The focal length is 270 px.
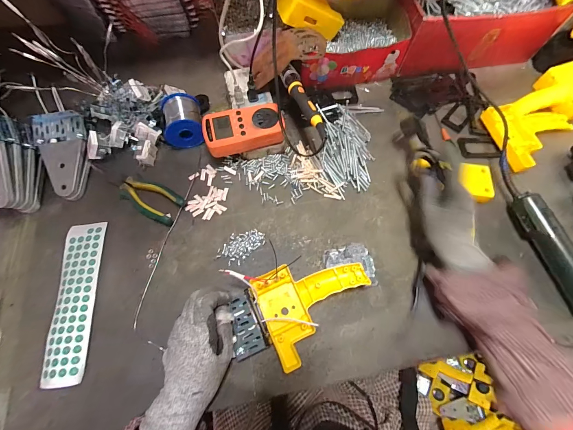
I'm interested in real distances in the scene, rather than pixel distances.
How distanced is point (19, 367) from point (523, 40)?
1006mm

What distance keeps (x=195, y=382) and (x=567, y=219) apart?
63.1 cm

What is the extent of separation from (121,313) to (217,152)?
0.275 m

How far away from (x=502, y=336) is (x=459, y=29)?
1.683 feet

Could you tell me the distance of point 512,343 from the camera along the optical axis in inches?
12.07

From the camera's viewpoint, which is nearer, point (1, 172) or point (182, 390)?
point (182, 390)

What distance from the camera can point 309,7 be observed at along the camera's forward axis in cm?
45.7

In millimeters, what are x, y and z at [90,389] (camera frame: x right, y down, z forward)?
(-257, 228, 352)

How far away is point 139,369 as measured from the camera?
1.176ft

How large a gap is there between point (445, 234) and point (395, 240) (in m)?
0.084

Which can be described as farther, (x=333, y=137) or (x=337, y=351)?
(x=333, y=137)

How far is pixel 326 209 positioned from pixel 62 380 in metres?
0.432

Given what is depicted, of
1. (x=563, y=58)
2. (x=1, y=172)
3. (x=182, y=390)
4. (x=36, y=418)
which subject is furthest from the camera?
(x=563, y=58)

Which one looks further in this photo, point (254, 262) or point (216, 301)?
point (254, 262)

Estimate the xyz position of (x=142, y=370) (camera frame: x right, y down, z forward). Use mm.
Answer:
(-192, 208, 358)

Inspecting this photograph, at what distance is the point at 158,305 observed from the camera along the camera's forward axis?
391mm

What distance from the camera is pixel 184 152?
48.5 centimetres

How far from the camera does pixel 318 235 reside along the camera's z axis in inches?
16.96

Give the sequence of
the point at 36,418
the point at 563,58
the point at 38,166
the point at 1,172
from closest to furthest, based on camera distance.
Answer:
the point at 36,418 < the point at 1,172 < the point at 38,166 < the point at 563,58

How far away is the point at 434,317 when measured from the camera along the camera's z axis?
0.388 meters

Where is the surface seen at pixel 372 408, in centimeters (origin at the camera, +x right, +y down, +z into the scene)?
(14.2, 31.8, 44.1)

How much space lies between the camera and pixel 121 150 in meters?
0.475

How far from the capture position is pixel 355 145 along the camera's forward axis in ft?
1.584
